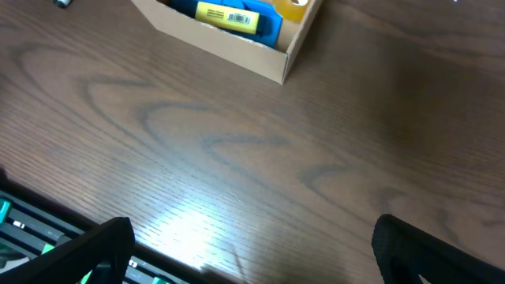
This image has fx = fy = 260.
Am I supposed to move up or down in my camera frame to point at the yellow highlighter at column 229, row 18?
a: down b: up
b
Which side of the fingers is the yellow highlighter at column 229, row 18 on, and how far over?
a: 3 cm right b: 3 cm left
b
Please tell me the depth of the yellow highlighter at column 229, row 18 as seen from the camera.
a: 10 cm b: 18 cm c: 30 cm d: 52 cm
c
